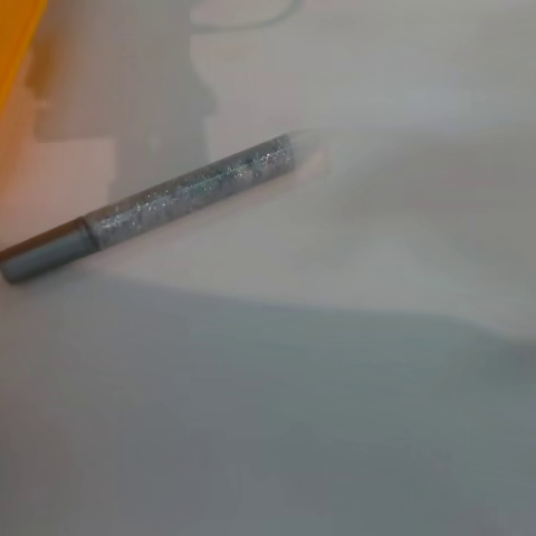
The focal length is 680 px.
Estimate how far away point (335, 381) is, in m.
0.225
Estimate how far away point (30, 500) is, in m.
0.209
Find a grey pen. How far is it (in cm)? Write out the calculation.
Pixel: (113, 223)
Edges: (0, 270), (316, 142)
Size in the image = sqrt((316 - 0)**2 + (270 - 142)**2) = 341 px
True size ~ 12.4 cm
Depth = focal length * true size / size in the image = 680 * 12.4 / 341 = 24.7 cm
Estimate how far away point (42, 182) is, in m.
0.264
